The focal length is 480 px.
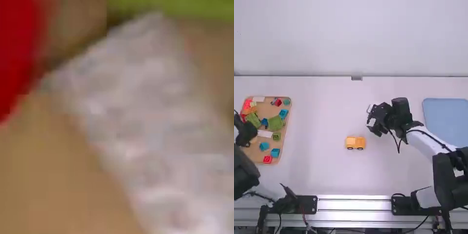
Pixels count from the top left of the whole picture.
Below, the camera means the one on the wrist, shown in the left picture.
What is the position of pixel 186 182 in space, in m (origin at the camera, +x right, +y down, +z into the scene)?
(0.021, 0.021, 0.156)

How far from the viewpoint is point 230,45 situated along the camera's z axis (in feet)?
0.541

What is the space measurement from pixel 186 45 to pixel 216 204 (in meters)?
0.052

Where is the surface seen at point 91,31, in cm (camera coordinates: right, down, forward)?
(-0.8, -2.7, 15.1)

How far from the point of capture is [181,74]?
15.7 cm

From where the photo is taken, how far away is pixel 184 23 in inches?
6.29

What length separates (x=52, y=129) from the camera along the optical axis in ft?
0.498

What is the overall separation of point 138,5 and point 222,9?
22 millimetres

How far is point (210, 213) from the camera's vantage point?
0.158 metres

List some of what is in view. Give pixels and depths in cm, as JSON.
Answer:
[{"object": "white brick", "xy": [180, 165], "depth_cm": 15.5}]

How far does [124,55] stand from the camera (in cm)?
14.8

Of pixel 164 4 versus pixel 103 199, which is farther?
pixel 103 199

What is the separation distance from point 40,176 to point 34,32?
5.1 centimetres

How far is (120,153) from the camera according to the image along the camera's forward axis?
5.89 inches

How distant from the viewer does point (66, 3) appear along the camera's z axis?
0.487 ft

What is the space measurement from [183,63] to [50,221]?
0.217 feet
